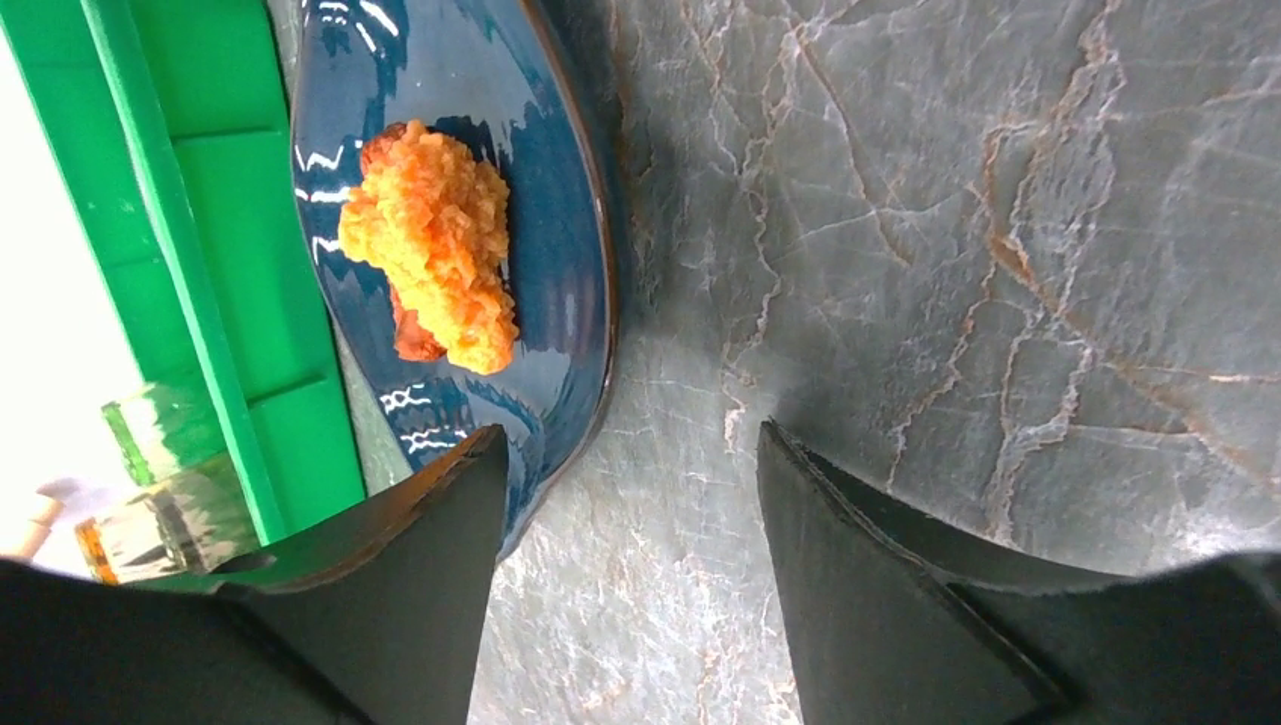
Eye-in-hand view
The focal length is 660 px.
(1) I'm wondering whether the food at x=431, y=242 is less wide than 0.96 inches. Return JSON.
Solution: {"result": false}
